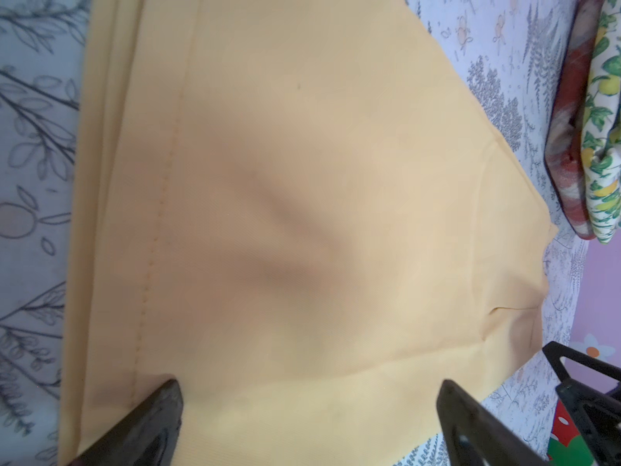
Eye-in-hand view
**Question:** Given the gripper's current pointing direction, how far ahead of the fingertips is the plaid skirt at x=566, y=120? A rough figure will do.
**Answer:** Roughly 26 cm.

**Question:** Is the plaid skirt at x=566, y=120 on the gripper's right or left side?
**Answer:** Right.

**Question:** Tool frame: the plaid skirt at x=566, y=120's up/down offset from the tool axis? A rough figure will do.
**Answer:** Up 7 cm.

